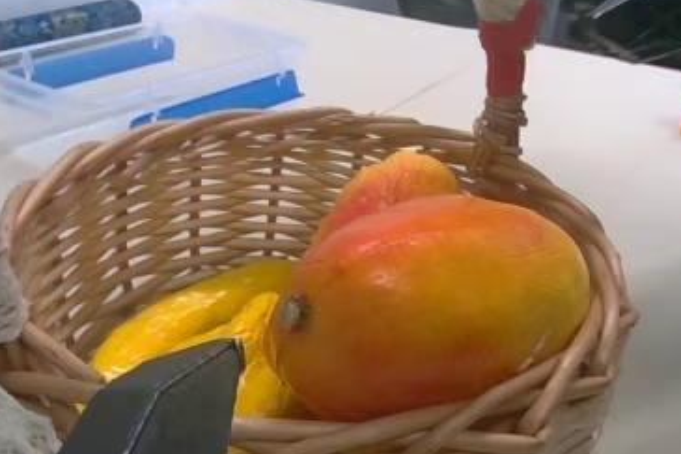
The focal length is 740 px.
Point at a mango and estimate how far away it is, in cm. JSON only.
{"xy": [430, 299], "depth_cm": 17.0}
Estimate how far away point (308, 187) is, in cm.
31.9
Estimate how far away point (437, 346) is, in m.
0.168
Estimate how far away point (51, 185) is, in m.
0.235
